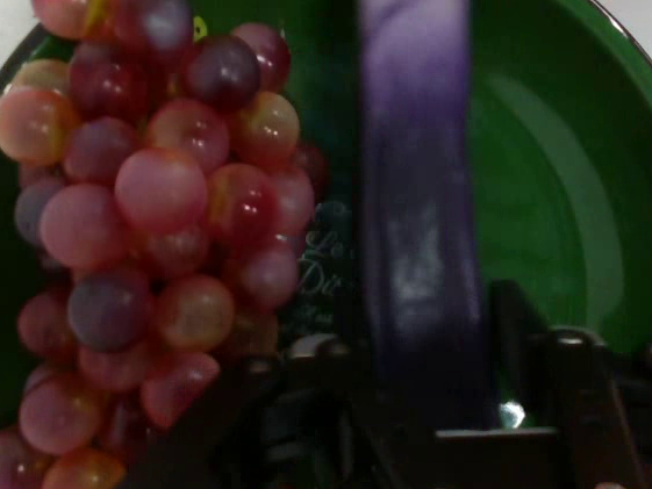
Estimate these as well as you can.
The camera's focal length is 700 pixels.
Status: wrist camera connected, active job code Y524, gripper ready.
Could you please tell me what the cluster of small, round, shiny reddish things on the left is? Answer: A bunch of grapes
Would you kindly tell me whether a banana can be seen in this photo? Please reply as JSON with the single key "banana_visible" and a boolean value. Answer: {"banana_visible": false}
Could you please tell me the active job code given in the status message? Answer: The active job code is Y524.
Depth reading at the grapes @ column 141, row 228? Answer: ~6.8 in
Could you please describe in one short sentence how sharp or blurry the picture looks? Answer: The picture looks rather soft and a little blurry, especially near the gripper at the bottom.
